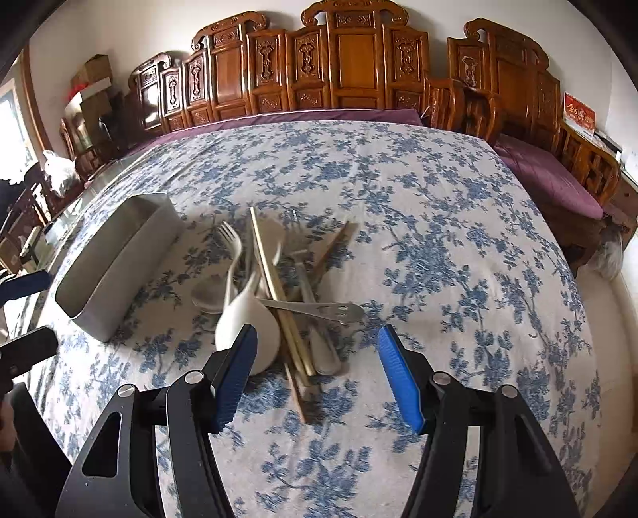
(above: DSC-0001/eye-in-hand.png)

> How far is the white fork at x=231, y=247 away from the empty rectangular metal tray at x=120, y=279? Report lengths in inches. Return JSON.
{"result_in": 5.5}
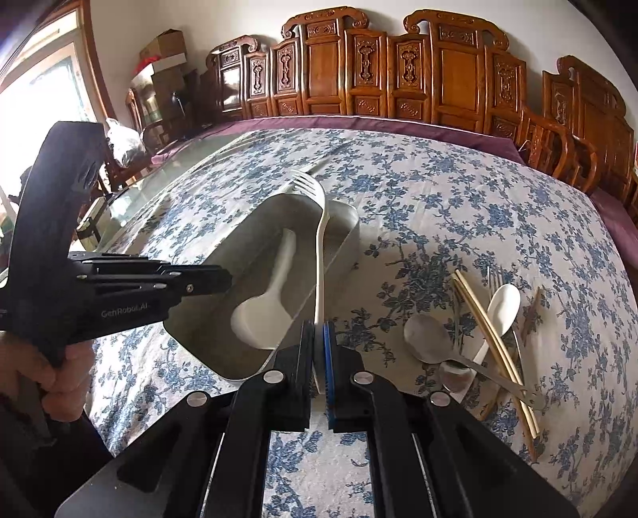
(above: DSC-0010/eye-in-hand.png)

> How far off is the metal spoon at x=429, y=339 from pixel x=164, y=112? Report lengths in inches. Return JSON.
{"result_in": 80.0}
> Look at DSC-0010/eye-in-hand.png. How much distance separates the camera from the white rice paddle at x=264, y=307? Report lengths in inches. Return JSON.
{"result_in": 9.3}
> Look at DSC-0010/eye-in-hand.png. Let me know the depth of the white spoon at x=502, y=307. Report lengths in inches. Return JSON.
{"result_in": 7.7}
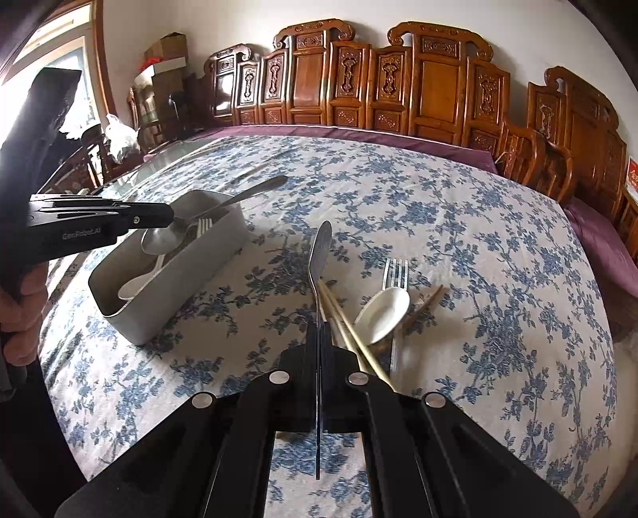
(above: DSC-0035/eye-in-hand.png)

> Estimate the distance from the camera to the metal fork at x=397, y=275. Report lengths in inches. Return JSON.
{"result_in": 9.8}
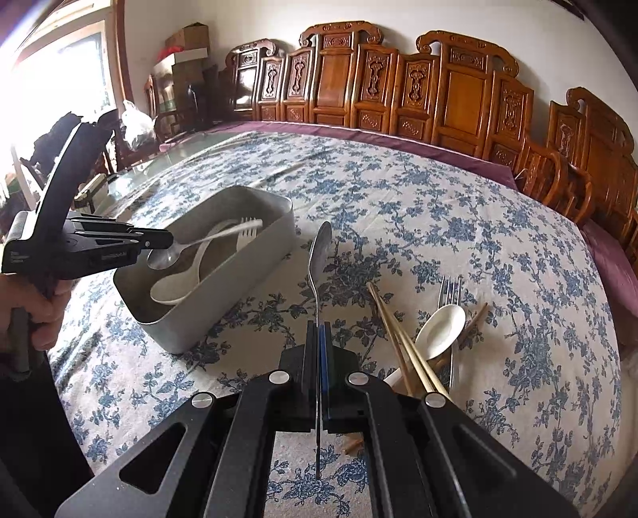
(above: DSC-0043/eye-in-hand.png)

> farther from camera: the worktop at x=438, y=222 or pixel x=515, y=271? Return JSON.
{"result": "worktop at x=438, y=222"}
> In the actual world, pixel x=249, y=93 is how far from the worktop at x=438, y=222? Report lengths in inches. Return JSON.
{"result_in": 67.7}
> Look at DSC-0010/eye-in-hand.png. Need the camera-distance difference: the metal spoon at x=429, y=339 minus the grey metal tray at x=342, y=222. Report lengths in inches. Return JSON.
{"result_in": -3.0}
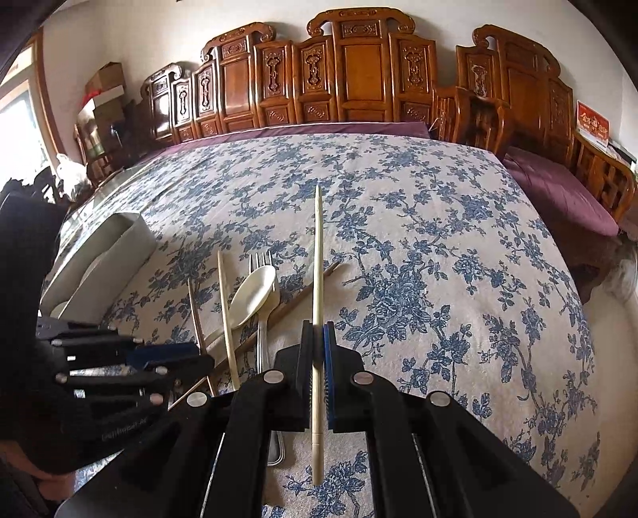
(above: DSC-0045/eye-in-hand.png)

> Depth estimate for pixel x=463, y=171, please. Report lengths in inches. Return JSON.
{"result_in": 13.8}
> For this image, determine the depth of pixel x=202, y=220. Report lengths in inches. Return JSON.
{"result_in": 12.6}
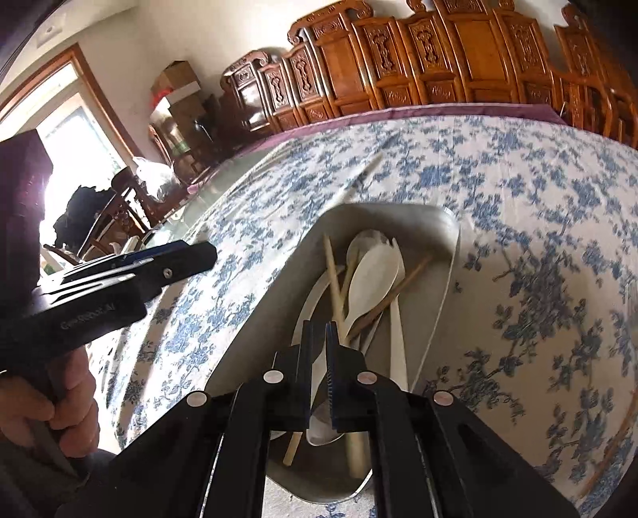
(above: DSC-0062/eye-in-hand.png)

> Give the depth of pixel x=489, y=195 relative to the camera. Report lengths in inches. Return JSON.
{"result_in": 8.8}
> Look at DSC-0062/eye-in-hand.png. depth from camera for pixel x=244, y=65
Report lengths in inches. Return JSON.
{"result_in": 46.1}
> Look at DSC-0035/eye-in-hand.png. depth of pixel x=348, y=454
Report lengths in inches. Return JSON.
{"result_in": 5.4}
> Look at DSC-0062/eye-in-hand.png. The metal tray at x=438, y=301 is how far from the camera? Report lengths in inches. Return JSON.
{"result_in": 6.9}
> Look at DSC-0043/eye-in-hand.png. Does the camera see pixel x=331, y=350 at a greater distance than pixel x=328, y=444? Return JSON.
{"result": false}
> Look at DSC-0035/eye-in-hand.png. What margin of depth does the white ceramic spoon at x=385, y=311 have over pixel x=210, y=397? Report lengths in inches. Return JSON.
{"result_in": 5.5}
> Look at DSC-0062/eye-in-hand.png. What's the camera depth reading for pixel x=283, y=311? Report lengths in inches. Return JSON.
{"result_in": 7.6}
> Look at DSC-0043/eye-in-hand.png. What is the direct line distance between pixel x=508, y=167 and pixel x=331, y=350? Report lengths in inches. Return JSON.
{"result_in": 48.3}
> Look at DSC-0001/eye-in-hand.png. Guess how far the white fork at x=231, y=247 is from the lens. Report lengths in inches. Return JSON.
{"result_in": 10.5}
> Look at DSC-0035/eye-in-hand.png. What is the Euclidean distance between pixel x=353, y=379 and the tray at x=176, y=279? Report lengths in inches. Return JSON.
{"result_in": 8.3}
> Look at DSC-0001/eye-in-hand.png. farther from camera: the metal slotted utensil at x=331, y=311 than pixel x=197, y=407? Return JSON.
{"result": true}
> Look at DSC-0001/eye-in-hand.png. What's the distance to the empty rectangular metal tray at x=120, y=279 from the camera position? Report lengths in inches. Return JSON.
{"result_in": 8.2}
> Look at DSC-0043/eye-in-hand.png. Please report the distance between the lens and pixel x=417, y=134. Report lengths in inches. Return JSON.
{"result_in": 39.7}
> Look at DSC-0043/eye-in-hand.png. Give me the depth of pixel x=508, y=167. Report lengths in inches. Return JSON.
{"result_in": 31.6}
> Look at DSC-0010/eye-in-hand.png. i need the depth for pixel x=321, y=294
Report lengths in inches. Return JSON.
{"result_in": 5.4}
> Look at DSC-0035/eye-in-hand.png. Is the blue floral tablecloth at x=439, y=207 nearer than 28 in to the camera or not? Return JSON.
{"result": true}
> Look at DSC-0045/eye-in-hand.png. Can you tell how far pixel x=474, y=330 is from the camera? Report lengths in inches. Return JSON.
{"result_in": 6.5}
